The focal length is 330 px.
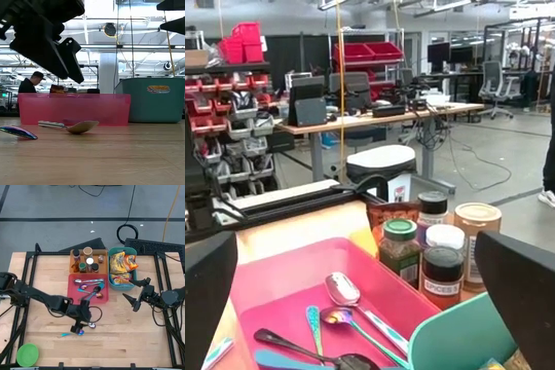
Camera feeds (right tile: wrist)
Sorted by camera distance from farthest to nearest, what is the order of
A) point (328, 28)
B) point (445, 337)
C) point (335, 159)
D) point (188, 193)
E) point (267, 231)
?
point (328, 28), point (335, 159), point (267, 231), point (188, 193), point (445, 337)

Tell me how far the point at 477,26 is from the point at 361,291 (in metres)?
5.935

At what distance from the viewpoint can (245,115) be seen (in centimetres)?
213.9

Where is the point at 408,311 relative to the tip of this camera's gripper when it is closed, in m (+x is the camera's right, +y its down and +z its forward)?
(0.048, 0.126, 0.283)

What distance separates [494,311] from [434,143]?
3.168 meters

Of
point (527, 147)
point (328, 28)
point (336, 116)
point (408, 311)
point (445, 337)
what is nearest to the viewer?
point (445, 337)

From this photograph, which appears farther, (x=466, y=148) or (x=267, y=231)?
(x=466, y=148)

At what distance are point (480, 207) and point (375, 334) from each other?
0.221 m

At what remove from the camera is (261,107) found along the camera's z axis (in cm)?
223.3

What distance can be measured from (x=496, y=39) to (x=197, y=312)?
20.530ft

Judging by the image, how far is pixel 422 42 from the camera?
18.147 feet

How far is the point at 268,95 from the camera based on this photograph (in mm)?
2261

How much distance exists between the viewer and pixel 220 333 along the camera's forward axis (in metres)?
0.404

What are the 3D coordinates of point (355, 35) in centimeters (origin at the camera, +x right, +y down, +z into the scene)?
(-23.8, -239.5, 537.1)

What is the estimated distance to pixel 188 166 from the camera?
579 mm

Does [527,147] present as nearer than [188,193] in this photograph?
No

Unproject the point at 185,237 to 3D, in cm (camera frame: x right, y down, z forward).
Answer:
(-36.6, 10.3, 61.6)

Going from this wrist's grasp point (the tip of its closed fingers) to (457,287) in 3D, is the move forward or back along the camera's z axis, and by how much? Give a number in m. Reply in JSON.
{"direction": "forward", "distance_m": 0.272}

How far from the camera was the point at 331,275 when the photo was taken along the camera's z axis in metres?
0.484

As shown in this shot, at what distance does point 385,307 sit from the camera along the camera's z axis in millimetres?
433

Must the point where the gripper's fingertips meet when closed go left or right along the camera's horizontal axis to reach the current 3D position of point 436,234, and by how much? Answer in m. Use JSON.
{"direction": "right", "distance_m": 0.084}

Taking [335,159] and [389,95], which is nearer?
[389,95]

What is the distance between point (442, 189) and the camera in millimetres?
3315

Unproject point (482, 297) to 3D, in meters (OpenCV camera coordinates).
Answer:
(0.093, 0.095, 0.296)

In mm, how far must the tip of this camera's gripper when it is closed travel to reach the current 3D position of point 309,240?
543

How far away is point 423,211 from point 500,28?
5.893m

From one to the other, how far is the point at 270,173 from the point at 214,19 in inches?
129.17
